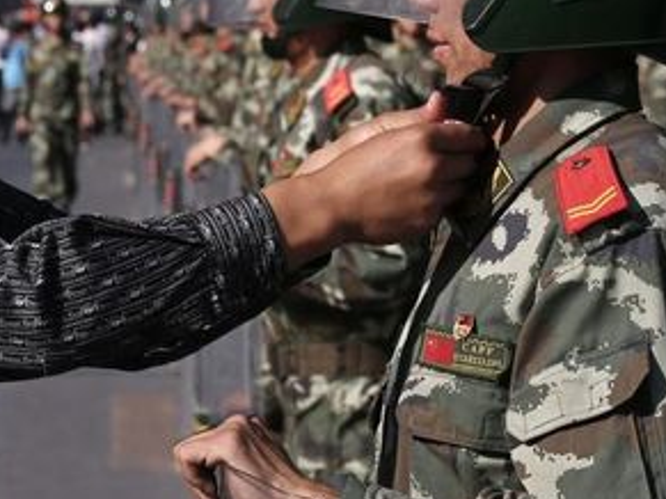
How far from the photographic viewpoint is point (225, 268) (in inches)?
117

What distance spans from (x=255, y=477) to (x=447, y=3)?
24.4 inches

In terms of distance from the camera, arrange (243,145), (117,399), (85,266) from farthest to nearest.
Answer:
1. (117,399)
2. (243,145)
3. (85,266)

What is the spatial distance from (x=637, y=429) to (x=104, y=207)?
82.8ft

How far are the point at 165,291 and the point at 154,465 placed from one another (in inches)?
362

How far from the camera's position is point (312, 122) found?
7385mm

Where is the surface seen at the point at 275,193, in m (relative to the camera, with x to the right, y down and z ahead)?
(-0.06, -0.06, 3.02)

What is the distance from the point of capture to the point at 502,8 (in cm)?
337

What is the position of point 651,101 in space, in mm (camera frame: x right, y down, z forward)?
(1444, -672, 13631)

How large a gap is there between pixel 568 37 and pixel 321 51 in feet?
15.5

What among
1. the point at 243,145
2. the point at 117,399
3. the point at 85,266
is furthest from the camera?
the point at 117,399

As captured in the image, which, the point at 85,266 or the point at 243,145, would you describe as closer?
the point at 85,266

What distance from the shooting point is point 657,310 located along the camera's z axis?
3034 millimetres

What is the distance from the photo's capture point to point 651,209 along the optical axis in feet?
10.2

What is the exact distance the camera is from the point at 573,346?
10.0 feet

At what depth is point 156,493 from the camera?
37.3ft

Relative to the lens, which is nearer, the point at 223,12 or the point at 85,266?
the point at 85,266

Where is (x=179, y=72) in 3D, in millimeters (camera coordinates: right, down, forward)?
(-1453, -1683, 28226)

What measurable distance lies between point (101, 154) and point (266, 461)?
37675mm

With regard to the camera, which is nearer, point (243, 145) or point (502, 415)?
point (502, 415)

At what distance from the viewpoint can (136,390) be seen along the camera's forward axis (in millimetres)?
14702

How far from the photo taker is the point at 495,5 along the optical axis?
11.1 feet

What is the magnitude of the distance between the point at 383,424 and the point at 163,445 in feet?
30.5
